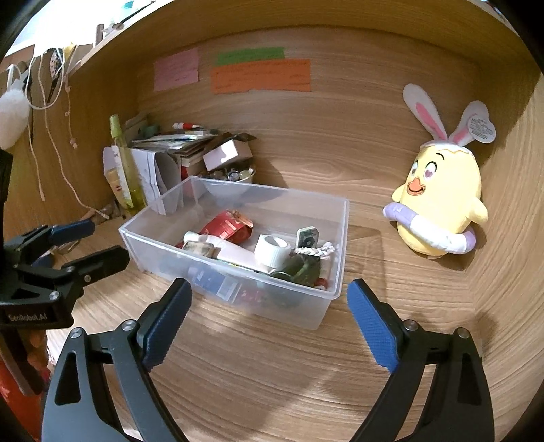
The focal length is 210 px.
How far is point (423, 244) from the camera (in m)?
0.230
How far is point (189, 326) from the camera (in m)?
0.201
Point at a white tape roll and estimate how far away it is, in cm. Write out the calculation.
Location: (272, 251)
Endpoints: (256, 245), (288, 257)
Span in pixels = √((288 − 256)² + (257 − 245)²) = 34 px
True span ≈ 3.9 cm
Distance = focal length × true span / span in pixels = 210 × 3.9 / 34 = 24.1 cm
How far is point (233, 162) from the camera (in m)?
0.392
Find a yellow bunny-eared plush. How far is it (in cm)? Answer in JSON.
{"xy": [441, 189], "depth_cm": 20.1}
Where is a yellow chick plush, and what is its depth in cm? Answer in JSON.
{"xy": [433, 209], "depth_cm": 21.0}
